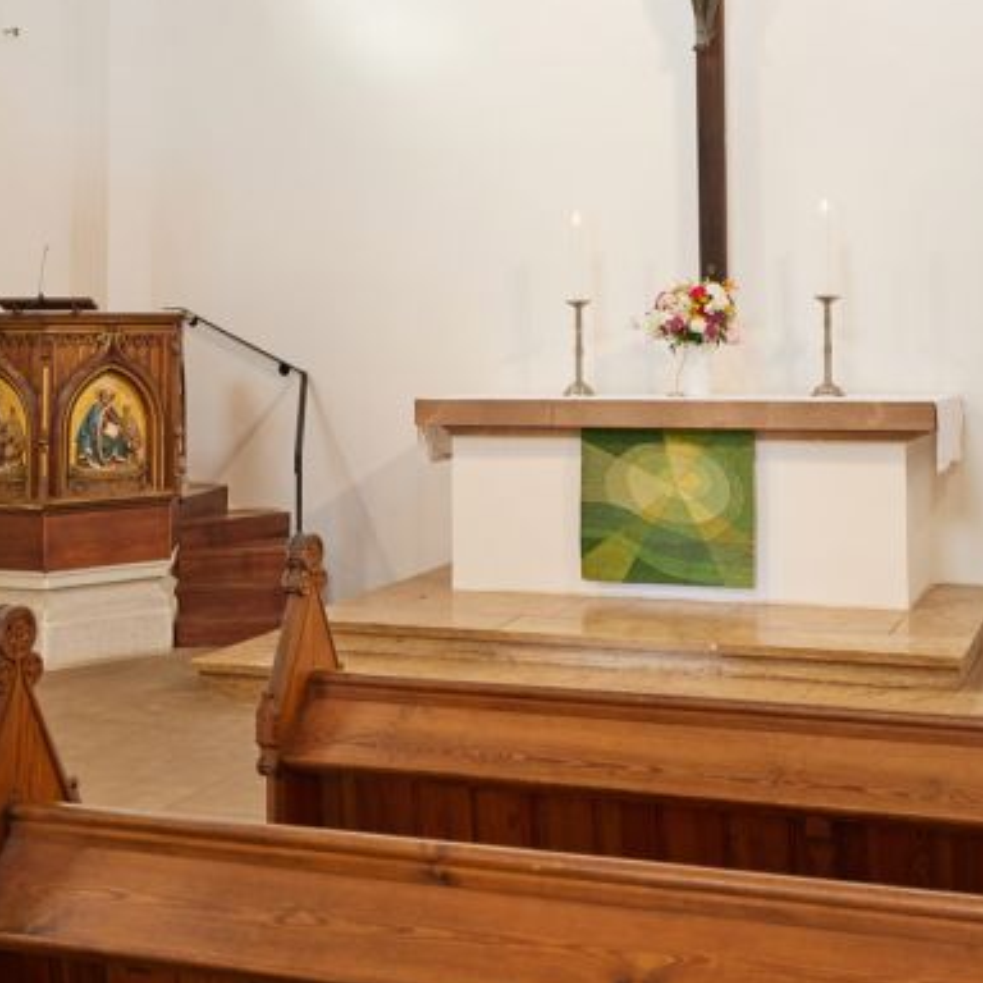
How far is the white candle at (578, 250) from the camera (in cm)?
685.9
